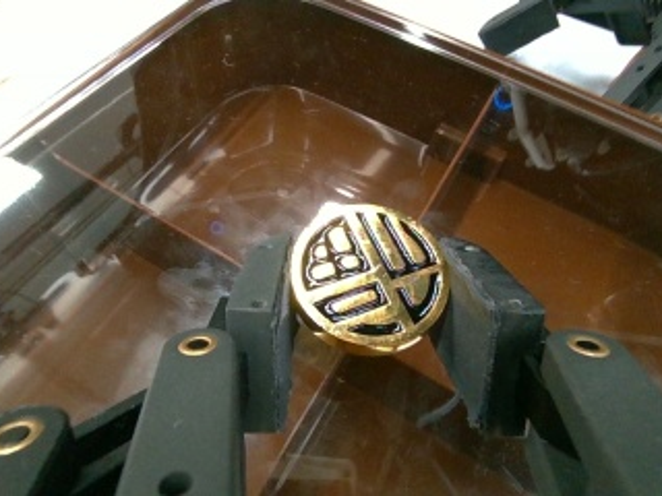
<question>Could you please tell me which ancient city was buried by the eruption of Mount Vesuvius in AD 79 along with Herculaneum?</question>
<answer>The city of Pompeii was buried by that eruption.</answer>
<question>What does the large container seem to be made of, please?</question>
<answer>Brown-tinted clear plastic</answer>
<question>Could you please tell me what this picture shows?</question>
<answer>A dark gripper is holding a round gold object with a black pattern in front of a brown, see-through container.</answer>
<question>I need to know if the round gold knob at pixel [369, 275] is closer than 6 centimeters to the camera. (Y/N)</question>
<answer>N</answer>
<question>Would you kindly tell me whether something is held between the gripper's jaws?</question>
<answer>Yes, there is something held between the jaws.</answer>
